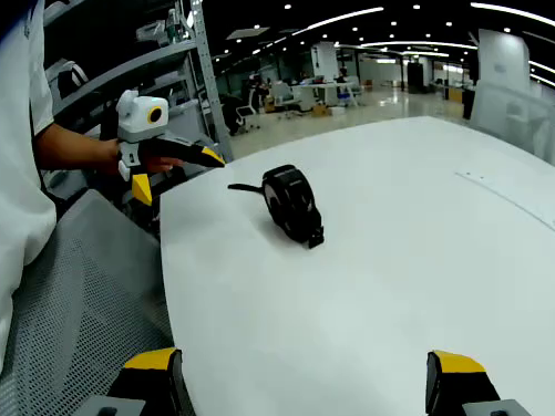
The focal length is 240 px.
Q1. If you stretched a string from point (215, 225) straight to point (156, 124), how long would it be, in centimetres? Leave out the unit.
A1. 20.0

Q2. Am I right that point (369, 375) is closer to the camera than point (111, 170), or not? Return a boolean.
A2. true

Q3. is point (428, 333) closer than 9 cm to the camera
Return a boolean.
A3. false

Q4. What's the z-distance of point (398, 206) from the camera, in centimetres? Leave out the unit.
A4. 33.1

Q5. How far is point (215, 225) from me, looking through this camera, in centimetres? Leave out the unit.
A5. 39.9

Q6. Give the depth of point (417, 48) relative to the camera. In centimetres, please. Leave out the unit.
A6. 438.3

